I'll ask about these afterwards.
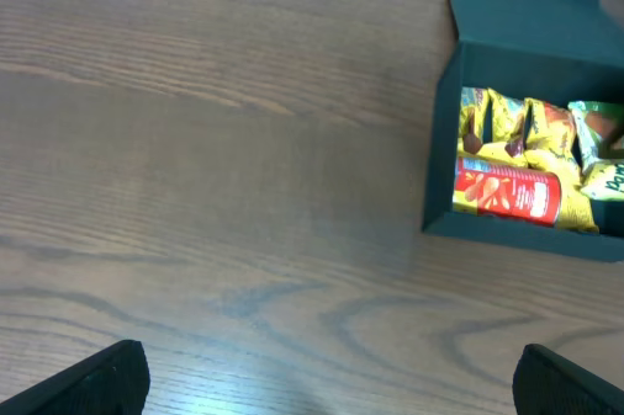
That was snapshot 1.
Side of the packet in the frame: right.
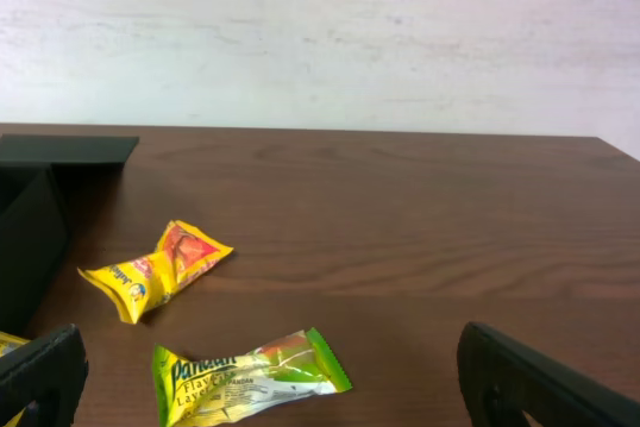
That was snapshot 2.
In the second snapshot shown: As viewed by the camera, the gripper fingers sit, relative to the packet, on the right.
